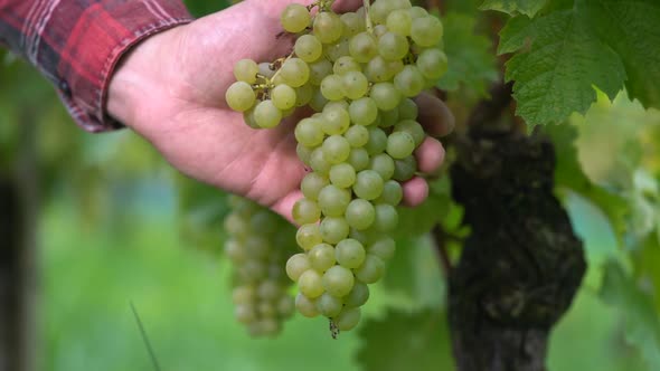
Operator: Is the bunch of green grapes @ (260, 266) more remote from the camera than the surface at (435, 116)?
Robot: yes
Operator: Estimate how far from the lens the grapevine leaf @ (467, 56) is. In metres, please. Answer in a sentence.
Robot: The range from the camera to the grapevine leaf @ (467, 56) is 1.044 metres.
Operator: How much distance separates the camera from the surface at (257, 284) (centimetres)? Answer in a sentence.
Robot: The surface at (257, 284) is at a depth of 118.5 centimetres.
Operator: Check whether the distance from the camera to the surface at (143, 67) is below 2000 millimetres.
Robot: yes
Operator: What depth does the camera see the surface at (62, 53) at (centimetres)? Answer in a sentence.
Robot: Seen from the camera, the surface at (62, 53) lies at a depth of 108.0 centimetres.
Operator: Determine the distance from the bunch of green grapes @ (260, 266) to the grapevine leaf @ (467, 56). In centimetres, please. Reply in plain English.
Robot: Straight-line distance, the bunch of green grapes @ (260, 266) to the grapevine leaf @ (467, 56): 29.3 centimetres.
